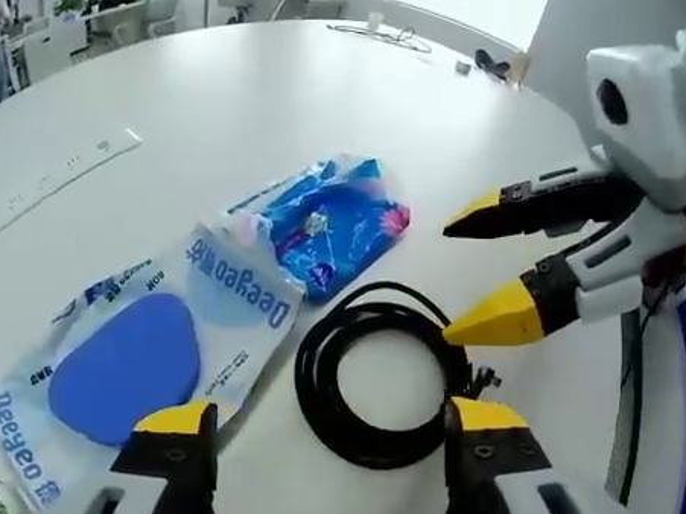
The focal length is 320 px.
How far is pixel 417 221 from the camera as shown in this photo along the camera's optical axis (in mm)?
289

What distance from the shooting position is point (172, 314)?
0.556 feet

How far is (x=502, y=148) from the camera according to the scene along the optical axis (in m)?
0.48

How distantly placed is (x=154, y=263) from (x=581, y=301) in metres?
0.24

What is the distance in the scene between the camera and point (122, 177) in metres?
0.25

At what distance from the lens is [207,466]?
0.07 metres

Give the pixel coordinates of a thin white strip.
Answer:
(35, 184)

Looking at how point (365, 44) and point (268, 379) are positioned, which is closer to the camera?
point (268, 379)

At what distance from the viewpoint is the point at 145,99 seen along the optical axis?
363 mm

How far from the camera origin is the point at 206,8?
1986 mm

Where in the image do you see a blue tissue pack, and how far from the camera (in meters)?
[323,215], 0.240 meters

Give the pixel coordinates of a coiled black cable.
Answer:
(370,387)

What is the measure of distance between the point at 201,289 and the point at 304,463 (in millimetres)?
122

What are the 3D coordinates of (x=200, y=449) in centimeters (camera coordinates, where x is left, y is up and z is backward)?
(4.1, -5.6, -7.4)

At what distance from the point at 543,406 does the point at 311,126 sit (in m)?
0.38

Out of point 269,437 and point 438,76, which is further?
point 438,76

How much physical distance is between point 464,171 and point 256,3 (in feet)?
4.82

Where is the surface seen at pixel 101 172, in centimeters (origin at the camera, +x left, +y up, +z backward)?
(24.5, 8.8, -24.9)

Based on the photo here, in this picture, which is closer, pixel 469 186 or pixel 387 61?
pixel 469 186

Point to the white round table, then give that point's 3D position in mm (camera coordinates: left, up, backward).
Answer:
(216, 93), at (182, 241, -399)

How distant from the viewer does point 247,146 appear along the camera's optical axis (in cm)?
31.5
